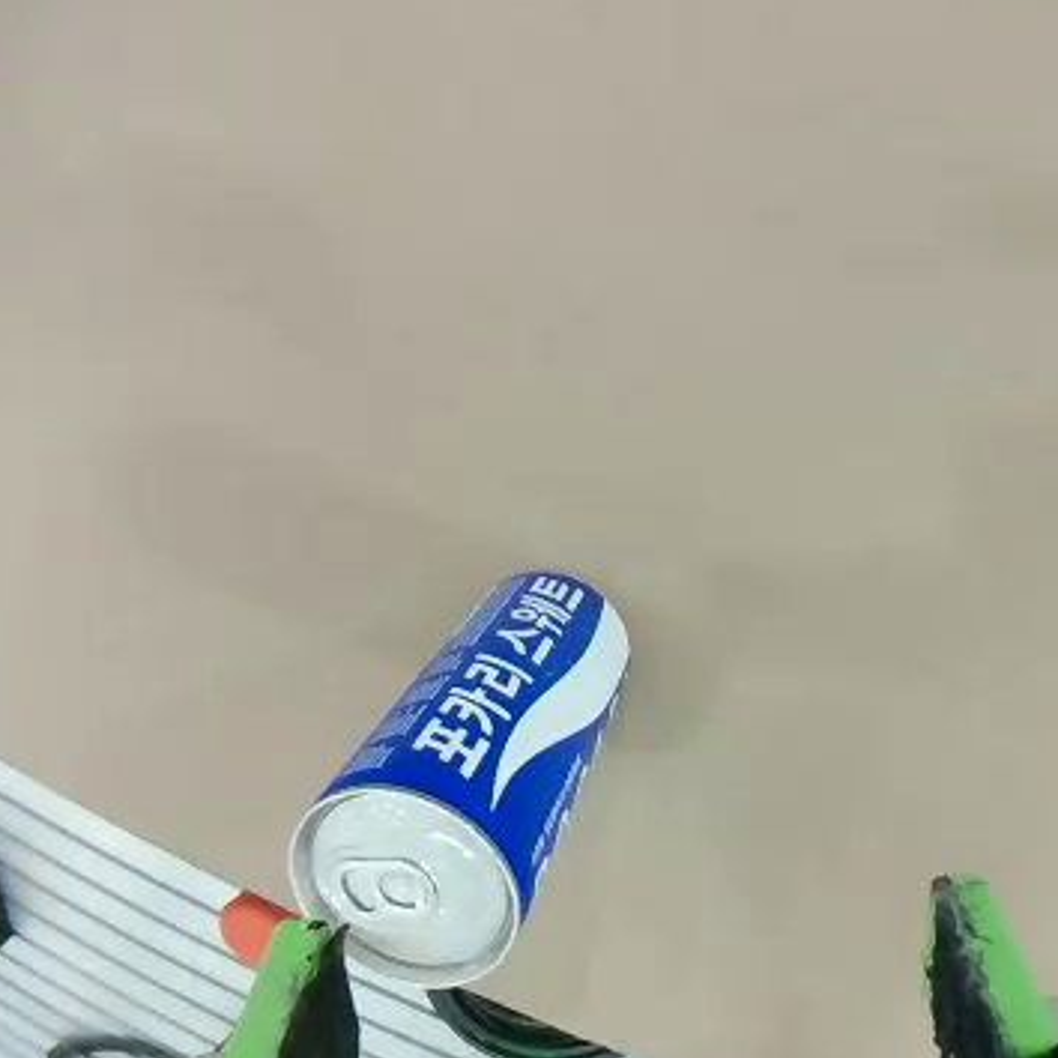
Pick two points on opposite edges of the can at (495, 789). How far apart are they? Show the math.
True span ≈ 4.9 cm
Edge pixels: (396, 706), (556, 840)
Apparent span = √((556 - 396)² + (840 - 706)²) = 209 px
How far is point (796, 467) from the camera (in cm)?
30.3
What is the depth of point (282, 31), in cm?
27.4
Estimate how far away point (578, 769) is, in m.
0.27
